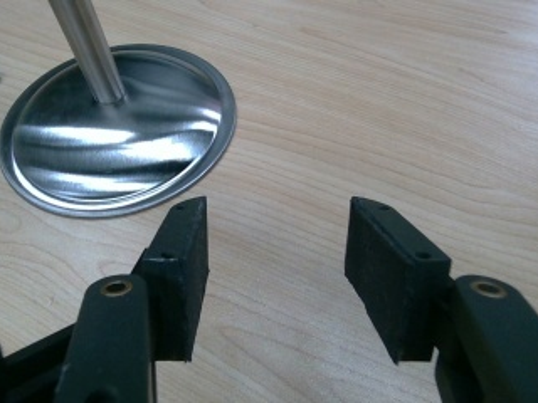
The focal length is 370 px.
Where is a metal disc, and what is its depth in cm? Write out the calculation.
Location: (100, 160)
Edge pixels: (3, 167), (232, 96)
Size in pixels = √((232 - 3)² + (167 - 96)²) = 240 px
True size ≈ 14.3 cm
Distance from the camera = focal length × true size / size in pixels = 370 × 14.3 / 240 = 22.0 cm
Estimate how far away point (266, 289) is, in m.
0.171
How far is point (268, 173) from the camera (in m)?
0.207
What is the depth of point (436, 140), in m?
0.217
